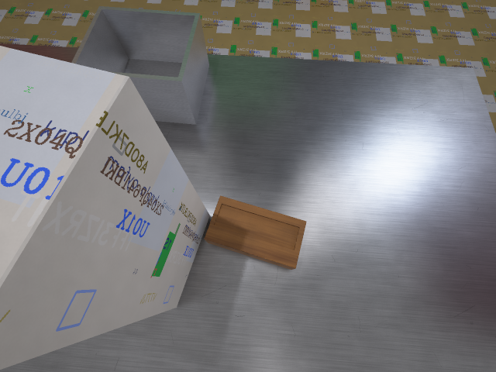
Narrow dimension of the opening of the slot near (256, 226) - 0.03 m
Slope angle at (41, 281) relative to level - 90°
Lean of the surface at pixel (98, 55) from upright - 0°
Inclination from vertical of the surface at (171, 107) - 0°
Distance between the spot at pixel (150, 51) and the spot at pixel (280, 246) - 0.36 m
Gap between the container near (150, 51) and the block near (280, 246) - 0.13 m
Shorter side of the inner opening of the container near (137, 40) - 0.11 m
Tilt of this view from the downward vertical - 21°
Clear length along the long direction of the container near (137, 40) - 0.13 m
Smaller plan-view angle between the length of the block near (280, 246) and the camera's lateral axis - 17°
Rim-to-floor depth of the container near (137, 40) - 0.08 m
